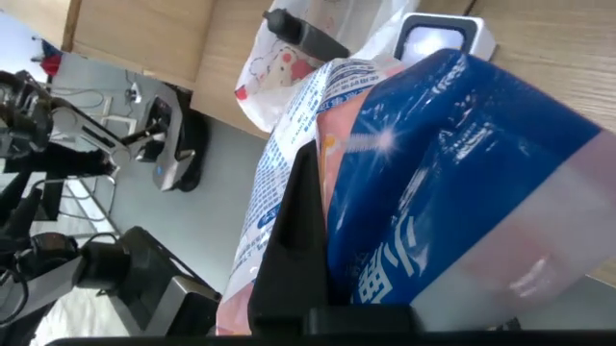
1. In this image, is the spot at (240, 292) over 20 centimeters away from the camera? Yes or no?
no
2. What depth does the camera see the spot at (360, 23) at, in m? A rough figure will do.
approximately 0.46 meters
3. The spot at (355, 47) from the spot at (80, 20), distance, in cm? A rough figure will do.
approximately 53 centimeters
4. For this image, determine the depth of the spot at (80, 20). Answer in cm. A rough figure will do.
approximately 59 centimeters
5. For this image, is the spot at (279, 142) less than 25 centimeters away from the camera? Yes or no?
yes
